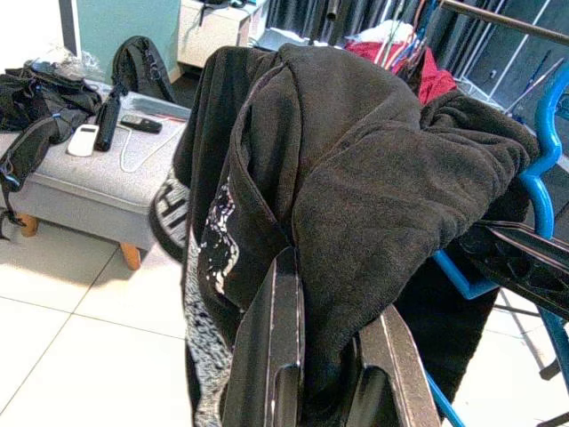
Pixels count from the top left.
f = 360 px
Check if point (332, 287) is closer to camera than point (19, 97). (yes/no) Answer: yes
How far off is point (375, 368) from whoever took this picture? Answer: 65 mm
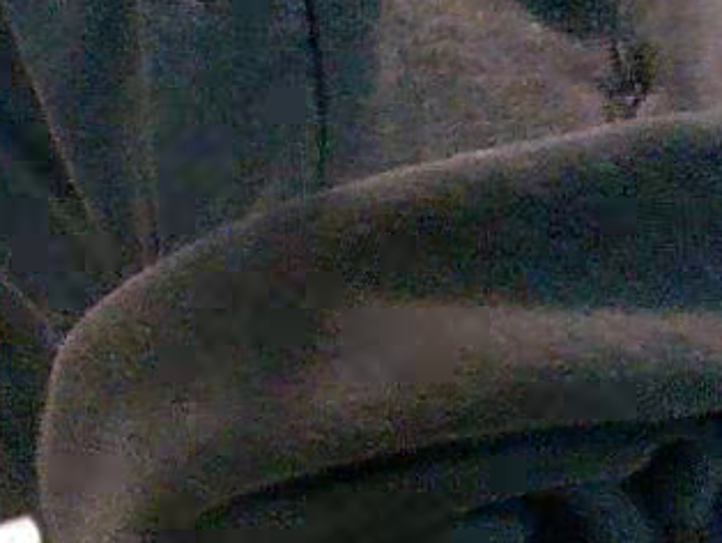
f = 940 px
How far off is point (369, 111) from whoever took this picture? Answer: 81 mm
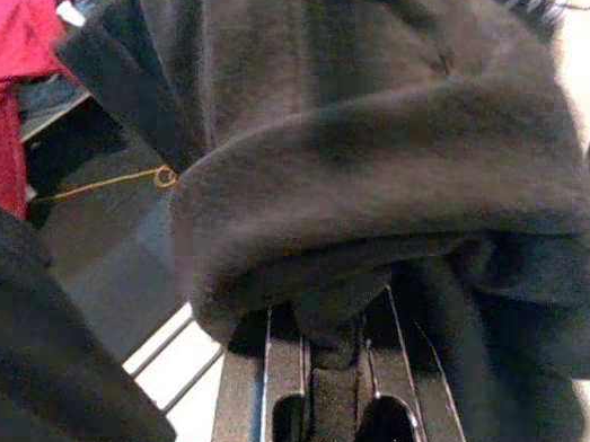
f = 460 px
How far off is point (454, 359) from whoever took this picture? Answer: 85 mm
